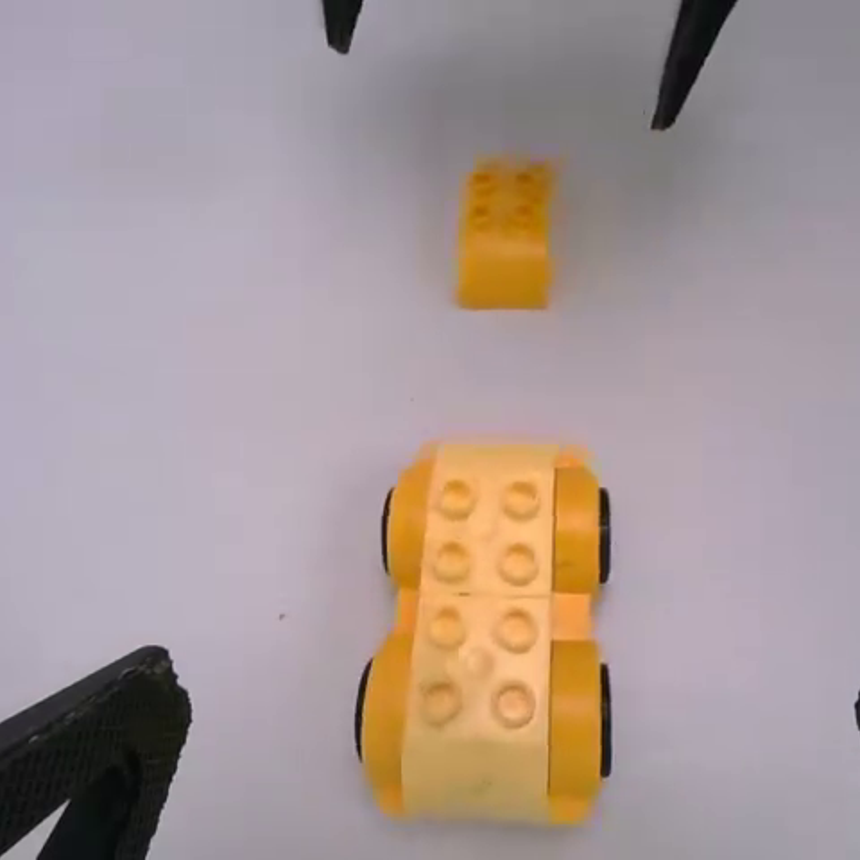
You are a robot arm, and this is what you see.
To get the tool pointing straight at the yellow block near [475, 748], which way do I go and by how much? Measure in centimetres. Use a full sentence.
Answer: Depth aside, aligning with the yellow block near [475, 748] needs a move of 0.9 cm left and 5.3 cm down.
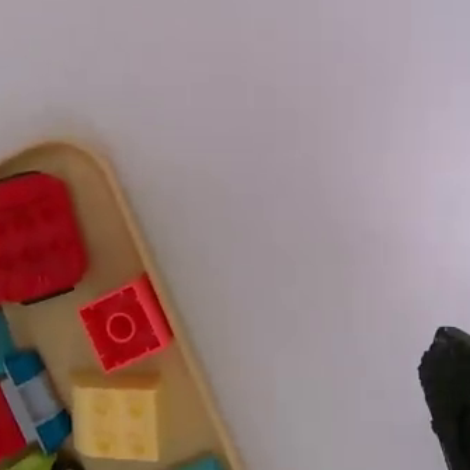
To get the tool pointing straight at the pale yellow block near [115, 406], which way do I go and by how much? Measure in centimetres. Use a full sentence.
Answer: Depth aside, aligning with the pale yellow block near [115, 406] needs a move of 1.8 cm left and 13.9 cm down.
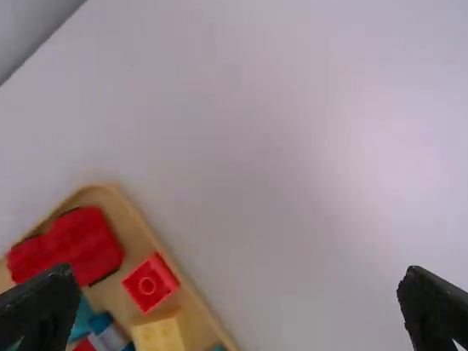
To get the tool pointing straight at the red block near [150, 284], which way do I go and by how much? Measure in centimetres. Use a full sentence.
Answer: Depth aside, aligning with the red block near [150, 284] needs a move of 6.7 cm left and 12.4 cm down.
